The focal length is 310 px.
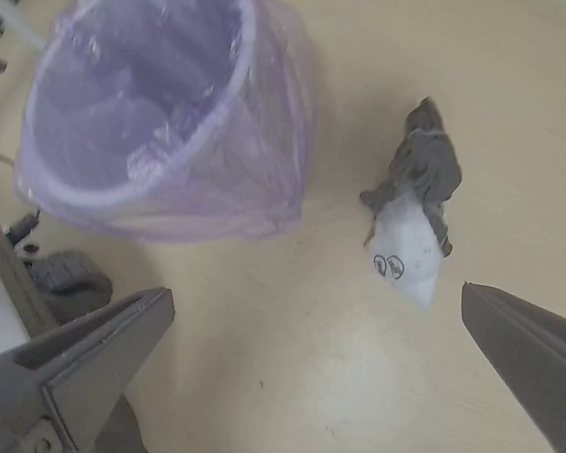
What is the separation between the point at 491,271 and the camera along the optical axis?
1.148 feet

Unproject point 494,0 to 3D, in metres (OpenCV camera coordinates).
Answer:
(0.357, -0.355, 0.360)

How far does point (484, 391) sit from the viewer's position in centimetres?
34.1

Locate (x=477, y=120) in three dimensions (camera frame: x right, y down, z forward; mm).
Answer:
(267, -132, 364)

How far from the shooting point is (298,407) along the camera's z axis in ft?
1.27

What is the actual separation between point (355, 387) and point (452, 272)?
0.595ft

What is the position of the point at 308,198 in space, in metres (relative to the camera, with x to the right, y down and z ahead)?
(0.033, -0.036, 0.409)

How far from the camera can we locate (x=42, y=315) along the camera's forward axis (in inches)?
10.89

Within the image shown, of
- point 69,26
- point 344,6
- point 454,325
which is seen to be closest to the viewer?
point 69,26

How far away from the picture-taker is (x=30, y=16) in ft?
2.03

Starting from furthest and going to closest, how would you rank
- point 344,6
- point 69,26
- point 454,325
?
1. point 344,6
2. point 454,325
3. point 69,26

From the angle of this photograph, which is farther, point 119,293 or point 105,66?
point 119,293

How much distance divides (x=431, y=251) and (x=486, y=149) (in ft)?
0.58

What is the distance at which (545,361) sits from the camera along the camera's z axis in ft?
0.19

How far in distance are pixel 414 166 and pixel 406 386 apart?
0.894 ft

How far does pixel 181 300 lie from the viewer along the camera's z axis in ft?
1.41

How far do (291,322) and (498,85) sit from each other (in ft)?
1.42

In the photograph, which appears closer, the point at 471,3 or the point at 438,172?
the point at 438,172

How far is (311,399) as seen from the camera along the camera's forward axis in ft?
1.27

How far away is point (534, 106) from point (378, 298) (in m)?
0.35

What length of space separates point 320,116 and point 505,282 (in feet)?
1.07

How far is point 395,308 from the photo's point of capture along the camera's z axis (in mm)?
374

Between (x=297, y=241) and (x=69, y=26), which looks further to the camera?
(x=297, y=241)
